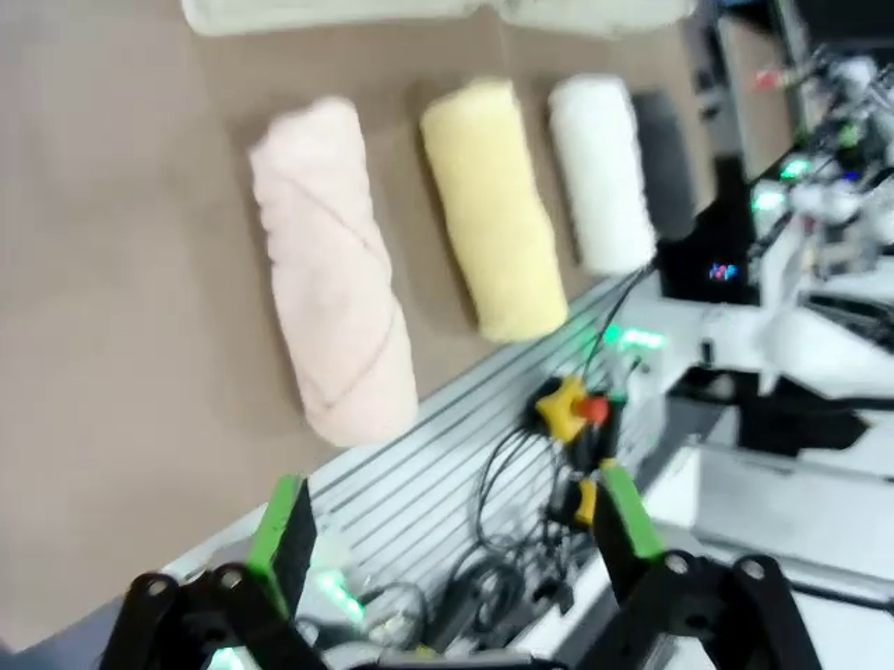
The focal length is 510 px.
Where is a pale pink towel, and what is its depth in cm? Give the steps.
Location: (340, 313)
Endpoints: (273, 288), (389, 261)
Span in the image = sqrt((389 - 273)^2 + (288 - 261)^2) = 119 px
True span: about 7.4 cm
Depth = focal length * true span / span in the image = 510 * 7.4 / 119 = 31.7 cm
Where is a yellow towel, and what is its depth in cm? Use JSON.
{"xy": [472, 129], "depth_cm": 35.7}
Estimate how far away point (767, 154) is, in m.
1.671
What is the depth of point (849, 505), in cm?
198.0
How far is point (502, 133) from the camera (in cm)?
36.4
